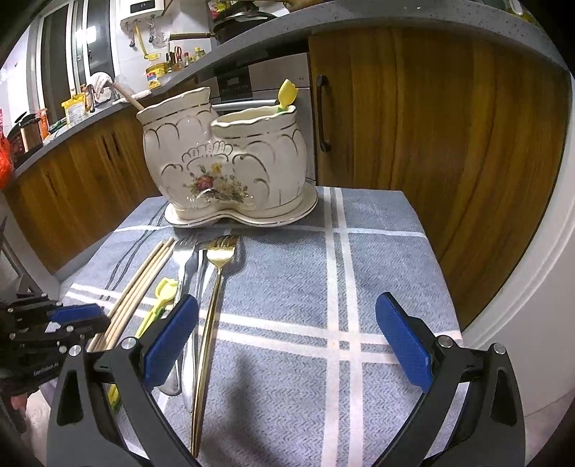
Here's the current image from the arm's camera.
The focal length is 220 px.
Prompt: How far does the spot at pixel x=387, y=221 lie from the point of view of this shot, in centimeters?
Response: Roughly 22.6 cm from the viewpoint.

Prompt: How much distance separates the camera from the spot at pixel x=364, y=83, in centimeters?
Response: 27.1 cm, roughly.

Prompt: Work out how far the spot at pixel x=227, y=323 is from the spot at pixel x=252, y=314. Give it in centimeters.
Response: The distance is about 2.1 cm.

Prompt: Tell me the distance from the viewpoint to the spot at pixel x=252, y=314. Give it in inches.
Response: Roughly 6.3 in from the viewpoint.

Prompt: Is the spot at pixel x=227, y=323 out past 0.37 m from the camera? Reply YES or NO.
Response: NO

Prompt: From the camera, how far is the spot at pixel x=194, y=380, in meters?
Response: 0.118 m from the camera.

